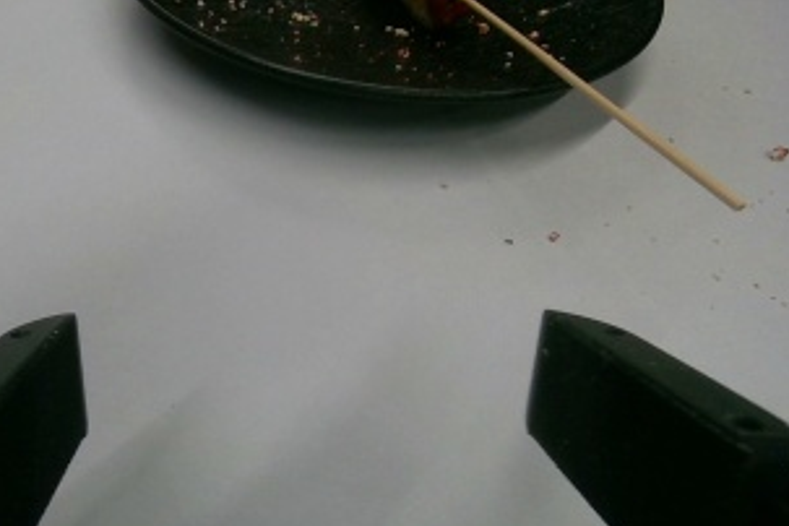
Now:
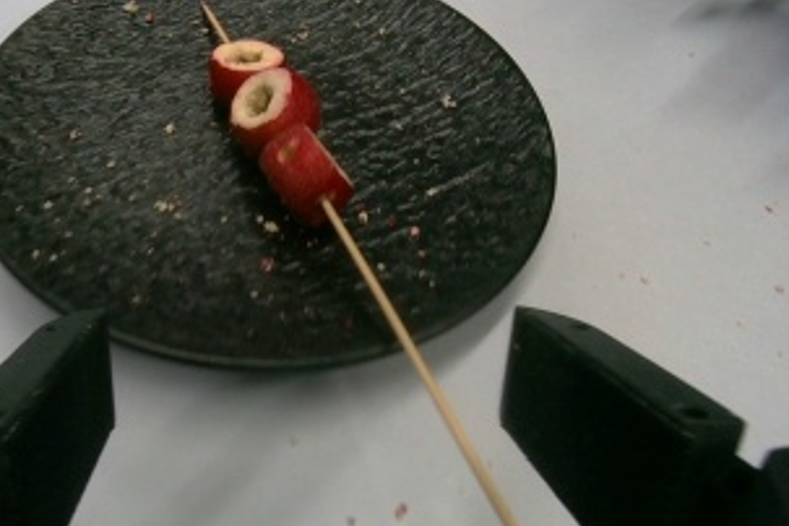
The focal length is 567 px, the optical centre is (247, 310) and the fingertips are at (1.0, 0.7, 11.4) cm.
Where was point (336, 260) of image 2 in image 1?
[465, 55]
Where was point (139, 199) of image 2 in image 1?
[277, 11]
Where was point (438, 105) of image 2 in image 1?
out of view
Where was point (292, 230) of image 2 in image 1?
[420, 36]
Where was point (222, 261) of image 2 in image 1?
[359, 51]
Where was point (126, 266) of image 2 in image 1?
[278, 45]
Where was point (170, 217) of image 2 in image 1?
[307, 24]
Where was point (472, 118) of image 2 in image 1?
out of view
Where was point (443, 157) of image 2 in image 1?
out of view
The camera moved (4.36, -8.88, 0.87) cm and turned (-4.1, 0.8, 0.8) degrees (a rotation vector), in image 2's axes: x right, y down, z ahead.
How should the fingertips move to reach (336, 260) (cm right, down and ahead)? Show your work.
In image 1: (465, 55)
Lens distortion: small
With the camera's turn undone = (465, 55) rotated by (4.1, -0.8, -0.8) degrees = (460, 3)
Disparity in y = 3 − 260 = -257 px
Pixels from centre = 3 − 310 = -307 px
Depth = (focal length × move down − pixels from centre × move ahead) ÷ disparity = (567 × (-8.88) − (-307) × 0.87) ÷ (-257) = (-5034.96 − (-267.09)) ÷ (-257) = -4767.87 ÷ (-257) = 18.6 cm
Right of the camera = (x − centre x) × depth ÷ focal length = (336 − 247) × 18.6 ÷ 567 = 2.9 cm
Down from the camera = (y − centre y) × depth ÷ focal length = (260 − 310) × 18.6 ÷ 567 = -1.6 cm
Offset = (right, down, depth) − fingertips = (2.9, -1.6, 18.6) − (1.0, 0.7, 11.4) = (1.9, -2.3, 7.2) cm
Between the fingers? no
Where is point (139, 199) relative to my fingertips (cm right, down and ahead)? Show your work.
In image 1: (277, 11)
Lens distortion: small
With the camera's turn undone = (277, 11) rotated by (4.1, -0.8, -0.8) degrees = (266, -43)
Disparity in y = -43 − 199 = -242 px
Pixels from centre = -43 − 310 = -353 px
Depth = (focal length × move down − pixels from centre × move ahead) ÷ disparity = (567 × (-8.88) − (-353) × 0.87) ÷ (-242) = (-5034.96 − (-307.11)) ÷ (-242) = -4727.85 ÷ (-242) = 19.5 cm
Right of the camera = (x − centre x) × depth ÷ focal length = (139 − 247) × 19.5 ÷ 567 = -3.7 cm
Down from the camera = (y − centre y) × depth ÷ focal length = (199 − 310) × 19.5 ÷ 567 = -3.8 cm
Offset = (right, down, depth) − fingertips = (-3.7, -3.8, 19.5) − (1.0, 0.7, 11.4) = (-4.7, -4.5, 8.1) cm
Between the fingers? no
